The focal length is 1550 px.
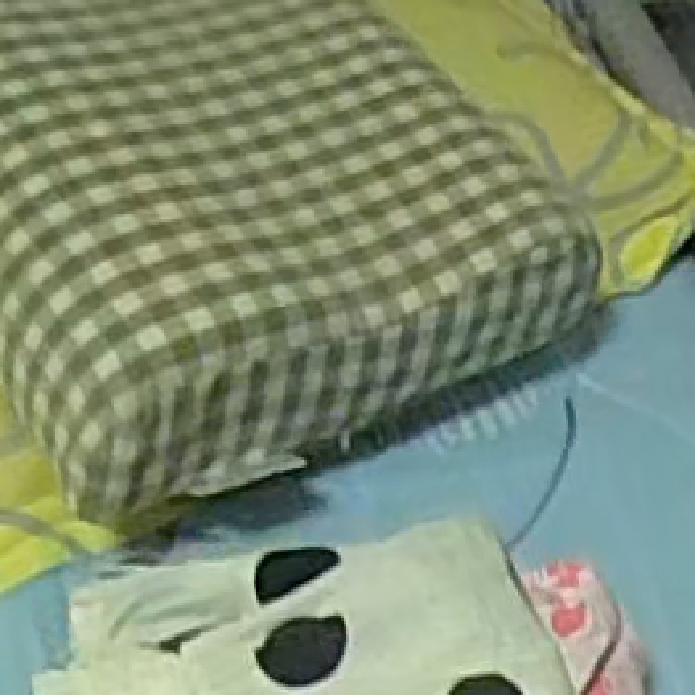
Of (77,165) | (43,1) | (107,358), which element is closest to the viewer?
(107,358)

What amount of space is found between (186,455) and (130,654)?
4.75 inches

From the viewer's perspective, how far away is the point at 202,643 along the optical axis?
58.6 centimetres

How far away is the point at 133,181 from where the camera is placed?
28.36 inches

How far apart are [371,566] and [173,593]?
79mm

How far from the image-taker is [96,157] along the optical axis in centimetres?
72.9

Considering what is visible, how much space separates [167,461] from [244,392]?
45 millimetres

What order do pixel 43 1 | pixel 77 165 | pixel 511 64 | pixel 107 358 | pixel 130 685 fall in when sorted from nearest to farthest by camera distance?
pixel 130 685 < pixel 107 358 < pixel 77 165 < pixel 43 1 < pixel 511 64

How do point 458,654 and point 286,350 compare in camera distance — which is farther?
point 286,350

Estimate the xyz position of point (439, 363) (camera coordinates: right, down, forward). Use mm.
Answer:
(44, 8, 747)

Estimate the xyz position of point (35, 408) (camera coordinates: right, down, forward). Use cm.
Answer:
(-13.5, 2.7, 68.6)

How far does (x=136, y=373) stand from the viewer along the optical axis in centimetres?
65.1

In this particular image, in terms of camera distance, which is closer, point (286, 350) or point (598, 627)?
point (598, 627)

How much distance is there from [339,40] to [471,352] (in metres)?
0.182

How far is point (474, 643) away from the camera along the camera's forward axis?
588 millimetres

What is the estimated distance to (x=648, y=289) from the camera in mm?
875

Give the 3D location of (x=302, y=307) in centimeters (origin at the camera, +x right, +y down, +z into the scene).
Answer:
(-1.9, -1.7, 68.9)

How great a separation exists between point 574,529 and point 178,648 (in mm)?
247

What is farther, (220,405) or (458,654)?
(220,405)

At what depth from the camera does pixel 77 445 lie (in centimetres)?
65.7

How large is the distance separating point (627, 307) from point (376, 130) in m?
0.183

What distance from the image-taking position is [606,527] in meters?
0.756

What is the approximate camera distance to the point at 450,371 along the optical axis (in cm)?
75.4
